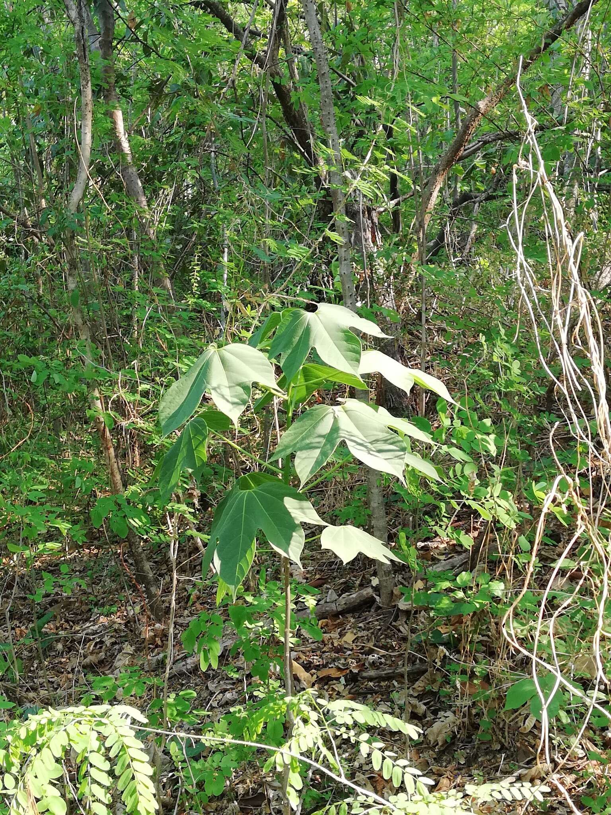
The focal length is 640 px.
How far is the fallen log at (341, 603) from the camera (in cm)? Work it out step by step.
Edge pixels: (315, 615), (375, 594)
Physical size ~ 37.6 cm
Size in pixels = sqrt((375 - 315)**2 + (615 - 594)**2) = 64 px
Distance from the camera = focal length * physical size / size in pixels = 640 * 37.6 / 64 = 376.0 cm
